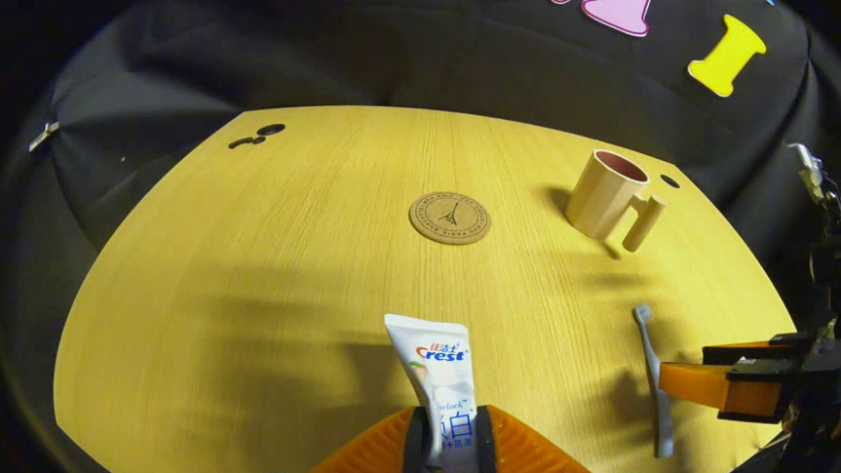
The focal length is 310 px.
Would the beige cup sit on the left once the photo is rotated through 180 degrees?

yes

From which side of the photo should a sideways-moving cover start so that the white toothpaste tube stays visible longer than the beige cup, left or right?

right

